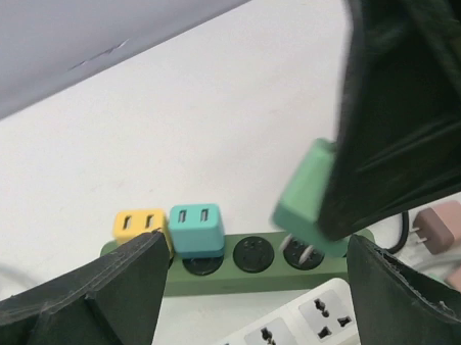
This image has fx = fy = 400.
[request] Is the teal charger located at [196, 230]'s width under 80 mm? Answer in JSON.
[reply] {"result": true}
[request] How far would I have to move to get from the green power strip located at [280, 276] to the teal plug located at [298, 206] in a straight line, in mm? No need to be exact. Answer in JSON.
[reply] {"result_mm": 168}
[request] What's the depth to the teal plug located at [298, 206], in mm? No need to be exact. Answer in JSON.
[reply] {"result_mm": 187}
